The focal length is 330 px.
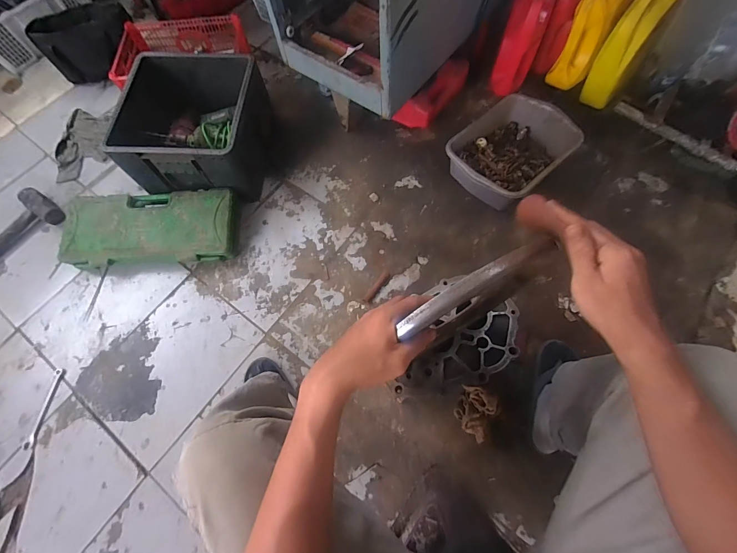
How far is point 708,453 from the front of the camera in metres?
0.270

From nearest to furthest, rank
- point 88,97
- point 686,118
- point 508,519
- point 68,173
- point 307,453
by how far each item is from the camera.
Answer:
point 307,453, point 508,519, point 686,118, point 68,173, point 88,97

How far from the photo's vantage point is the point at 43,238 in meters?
1.017

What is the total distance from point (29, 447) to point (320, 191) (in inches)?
39.18

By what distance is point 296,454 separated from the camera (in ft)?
0.941

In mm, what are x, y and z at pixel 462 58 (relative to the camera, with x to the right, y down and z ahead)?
(291, -675, 1021)

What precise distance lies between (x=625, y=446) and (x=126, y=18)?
176.0 cm

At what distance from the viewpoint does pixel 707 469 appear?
270mm

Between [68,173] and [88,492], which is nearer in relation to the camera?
[88,492]

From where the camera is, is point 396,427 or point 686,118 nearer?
point 396,427

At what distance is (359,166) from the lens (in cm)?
106.4

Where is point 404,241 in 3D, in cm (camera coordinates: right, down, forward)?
(10.7, -10.2, 96.9)

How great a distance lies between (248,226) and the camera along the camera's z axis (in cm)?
100.4

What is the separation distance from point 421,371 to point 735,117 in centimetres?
100.2

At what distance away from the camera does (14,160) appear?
1150 millimetres

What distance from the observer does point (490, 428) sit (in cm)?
77.4

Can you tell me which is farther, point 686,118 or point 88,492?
point 686,118

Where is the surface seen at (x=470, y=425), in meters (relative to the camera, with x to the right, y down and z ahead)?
(0.224, 0.326, 0.721)

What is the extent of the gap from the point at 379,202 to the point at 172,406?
30.87 inches

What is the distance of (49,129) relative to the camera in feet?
3.900

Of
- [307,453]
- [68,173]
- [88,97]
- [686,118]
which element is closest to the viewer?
[307,453]

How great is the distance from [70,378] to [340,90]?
105.5cm

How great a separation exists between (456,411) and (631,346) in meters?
0.544
